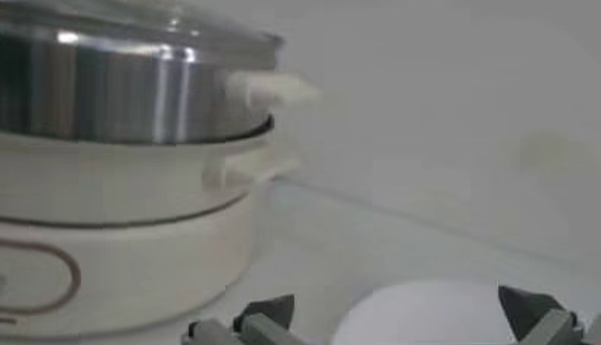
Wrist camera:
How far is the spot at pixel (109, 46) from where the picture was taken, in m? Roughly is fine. 0.32 metres
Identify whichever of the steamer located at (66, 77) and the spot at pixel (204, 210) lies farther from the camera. the spot at pixel (204, 210)
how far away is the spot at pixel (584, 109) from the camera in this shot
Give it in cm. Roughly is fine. 58 centimetres
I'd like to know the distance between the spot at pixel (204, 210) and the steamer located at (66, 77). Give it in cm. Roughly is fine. 13 centimetres
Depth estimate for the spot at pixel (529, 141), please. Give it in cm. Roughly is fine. 62 centimetres
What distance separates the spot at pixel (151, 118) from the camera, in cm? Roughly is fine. 34 centimetres
